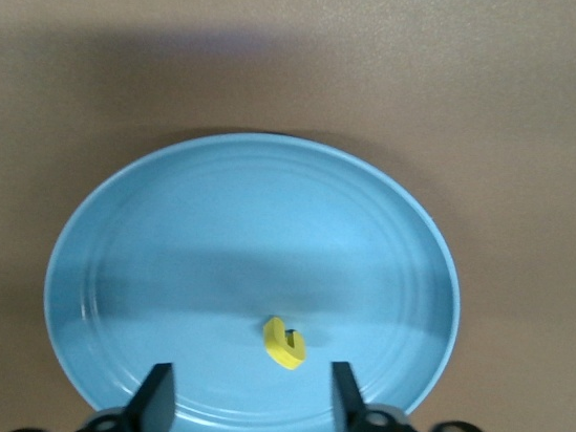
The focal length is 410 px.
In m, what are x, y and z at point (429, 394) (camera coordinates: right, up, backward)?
(0.086, -0.109, -0.244)

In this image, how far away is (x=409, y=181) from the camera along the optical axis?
0.623 feet

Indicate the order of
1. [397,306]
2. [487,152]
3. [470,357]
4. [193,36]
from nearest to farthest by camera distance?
[193,36] < [487,152] < [397,306] < [470,357]

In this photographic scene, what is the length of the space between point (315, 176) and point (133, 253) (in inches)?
3.73

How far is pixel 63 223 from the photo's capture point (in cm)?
19.3

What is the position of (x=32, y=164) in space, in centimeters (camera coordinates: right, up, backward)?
(-11.7, 2.4, -18.2)

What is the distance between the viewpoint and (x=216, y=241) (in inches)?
7.68

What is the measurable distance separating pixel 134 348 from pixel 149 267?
5.1cm

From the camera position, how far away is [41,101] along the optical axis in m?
0.17

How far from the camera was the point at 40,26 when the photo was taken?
0.16 m

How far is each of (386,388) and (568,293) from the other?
10.9 centimetres

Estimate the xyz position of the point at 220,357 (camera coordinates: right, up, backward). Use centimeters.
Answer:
(-3.8, -7.9, -22.3)

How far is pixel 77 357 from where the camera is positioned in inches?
7.89

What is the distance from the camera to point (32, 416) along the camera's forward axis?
0.24 meters

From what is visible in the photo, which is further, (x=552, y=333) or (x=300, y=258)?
(x=552, y=333)

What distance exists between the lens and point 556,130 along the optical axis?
18.2cm

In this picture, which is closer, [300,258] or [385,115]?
[385,115]

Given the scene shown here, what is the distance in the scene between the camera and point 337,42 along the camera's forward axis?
0.544 ft

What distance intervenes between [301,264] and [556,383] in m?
0.18

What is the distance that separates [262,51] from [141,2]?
50 millimetres

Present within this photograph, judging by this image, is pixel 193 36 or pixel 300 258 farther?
pixel 300 258

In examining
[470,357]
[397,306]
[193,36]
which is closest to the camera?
[193,36]

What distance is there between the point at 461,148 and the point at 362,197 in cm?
4.9
